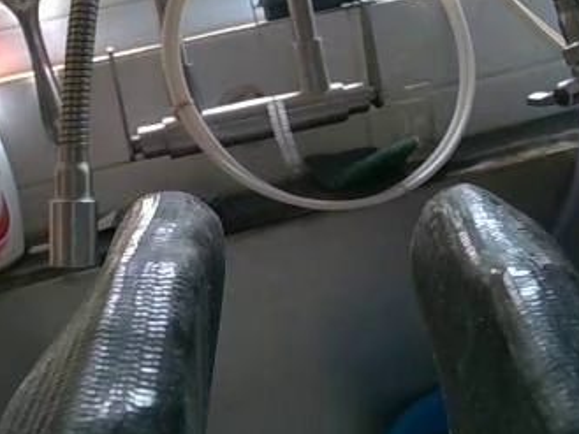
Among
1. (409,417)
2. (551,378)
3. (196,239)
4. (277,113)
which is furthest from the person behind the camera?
(409,417)

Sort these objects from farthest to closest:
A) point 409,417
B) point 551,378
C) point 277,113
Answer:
point 409,417 → point 277,113 → point 551,378

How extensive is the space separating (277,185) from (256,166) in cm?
2.1

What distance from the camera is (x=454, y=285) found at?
8.5cm

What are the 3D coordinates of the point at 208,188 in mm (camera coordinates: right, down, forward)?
(-61, -21, 520)

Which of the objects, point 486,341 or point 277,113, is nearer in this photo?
point 486,341

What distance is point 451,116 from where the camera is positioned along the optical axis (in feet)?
1.806

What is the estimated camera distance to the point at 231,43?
538 mm

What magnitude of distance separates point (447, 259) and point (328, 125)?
447 millimetres

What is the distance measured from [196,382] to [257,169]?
1.460ft

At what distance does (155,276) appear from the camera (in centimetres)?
7.4

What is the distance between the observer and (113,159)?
20.28 inches

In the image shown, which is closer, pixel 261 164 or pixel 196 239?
pixel 196 239

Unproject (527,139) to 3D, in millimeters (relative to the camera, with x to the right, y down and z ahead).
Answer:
(189, -62, 558)

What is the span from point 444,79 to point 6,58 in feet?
1.155

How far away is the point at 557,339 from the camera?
65 millimetres

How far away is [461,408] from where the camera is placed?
0.085 m

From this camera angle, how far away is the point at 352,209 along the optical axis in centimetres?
52.2

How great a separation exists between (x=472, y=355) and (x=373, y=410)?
0.503 metres

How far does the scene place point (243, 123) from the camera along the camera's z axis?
1.637 ft

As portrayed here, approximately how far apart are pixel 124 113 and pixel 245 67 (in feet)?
0.345

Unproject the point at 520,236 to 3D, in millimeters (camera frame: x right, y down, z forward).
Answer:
(27, 2, 82)

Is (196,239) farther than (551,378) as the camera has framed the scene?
Yes
